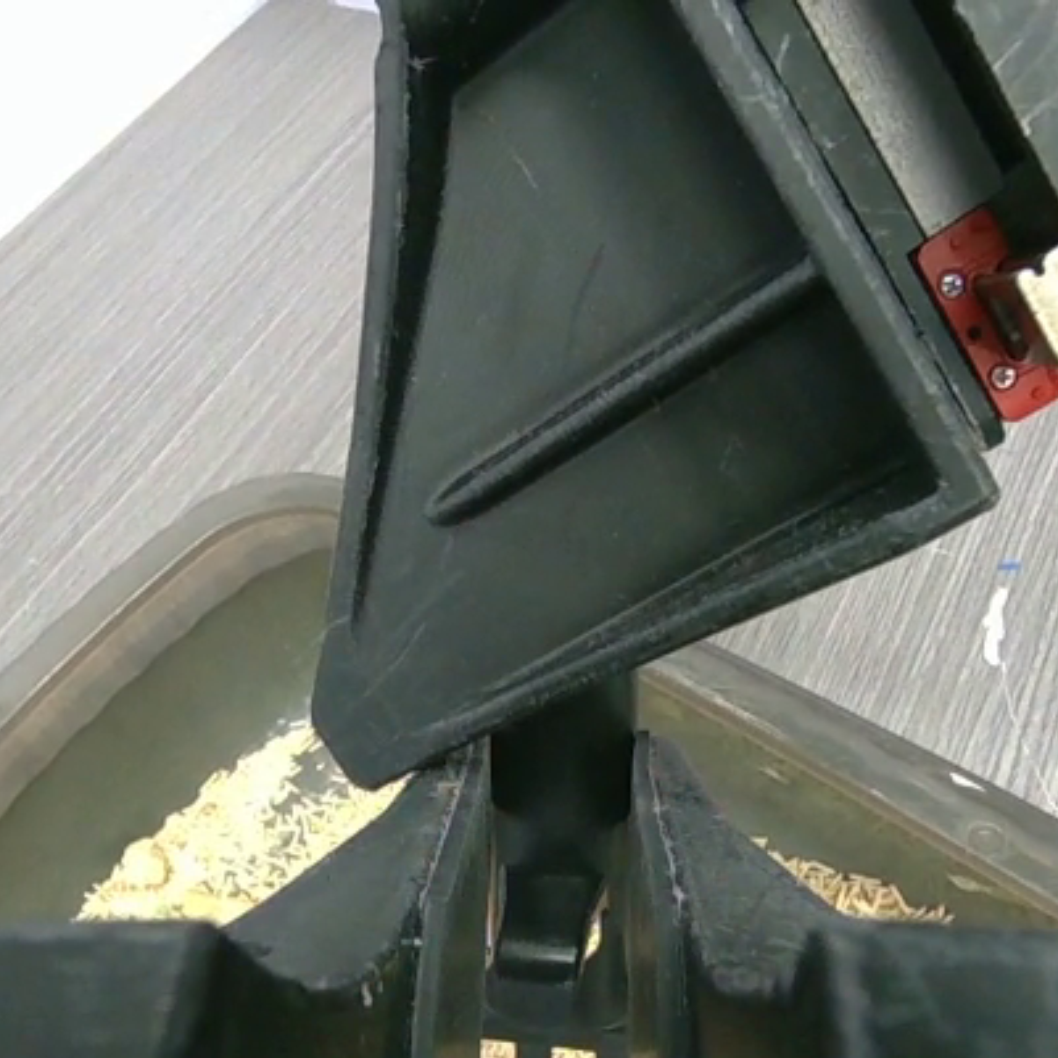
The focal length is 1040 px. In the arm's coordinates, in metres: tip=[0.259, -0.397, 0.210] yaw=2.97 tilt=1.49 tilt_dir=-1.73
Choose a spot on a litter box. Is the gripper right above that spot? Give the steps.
Litter box: pixel (180, 666)
Where the gripper would land: (550, 755)
Offset right in the picture ≈ -0.133 m
Offset up in the picture ≈ 0.103 m
Picture right, in the arm's axes = (cos(yaw), sin(yaw)) = (cos(2.97), sin(2.97)) = (-0.985, 0.171)
Picture up, in the arm's axes = (-sin(yaw), cos(yaw)) = (-0.171, -0.985)
Move = offset right × picture right + offset up × picture up = -0.133 × (-0.985, 0.171) + 0.103 × (-0.171, -0.985) = (0.113, -0.124) m
Target = tip + move = (0.259, -0.397) + (0.113, -0.124) = (0.372, -0.521) m
Length of the move = √(0.113² + (-0.124)²) = 0.168 m
Lined up (within 0.02 m)? 0.168 ≥ 0.02, so no
